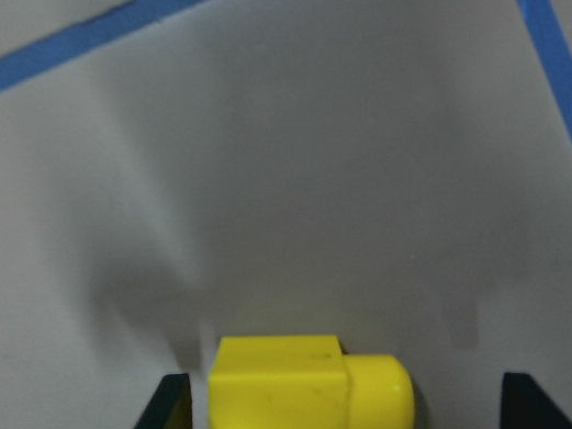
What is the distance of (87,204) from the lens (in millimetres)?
152

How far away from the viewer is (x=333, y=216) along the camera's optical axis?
15.2 centimetres

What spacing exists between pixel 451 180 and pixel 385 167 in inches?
0.81

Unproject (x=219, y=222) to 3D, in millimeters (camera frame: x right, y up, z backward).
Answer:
(-20, -2, -153)

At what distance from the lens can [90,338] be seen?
0.158 metres

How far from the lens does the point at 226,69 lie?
0.147m

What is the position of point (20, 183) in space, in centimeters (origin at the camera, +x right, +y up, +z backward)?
(-7.7, 0.9, -15.2)

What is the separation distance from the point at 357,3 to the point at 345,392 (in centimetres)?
10.8

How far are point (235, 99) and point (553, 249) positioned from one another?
108mm

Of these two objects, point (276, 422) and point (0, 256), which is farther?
point (0, 256)

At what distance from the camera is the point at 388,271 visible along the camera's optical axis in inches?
6.12

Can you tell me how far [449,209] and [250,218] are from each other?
0.197 feet

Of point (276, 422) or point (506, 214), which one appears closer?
point (276, 422)

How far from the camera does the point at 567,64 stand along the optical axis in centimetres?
14.7

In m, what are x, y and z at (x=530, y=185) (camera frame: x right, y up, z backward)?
(0.075, 0.009, -0.152)

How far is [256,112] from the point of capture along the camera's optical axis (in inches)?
5.86

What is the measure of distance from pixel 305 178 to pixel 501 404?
8.7cm

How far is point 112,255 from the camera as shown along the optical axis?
15.4cm

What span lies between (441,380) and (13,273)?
134 millimetres

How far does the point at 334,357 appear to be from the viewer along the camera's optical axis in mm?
142
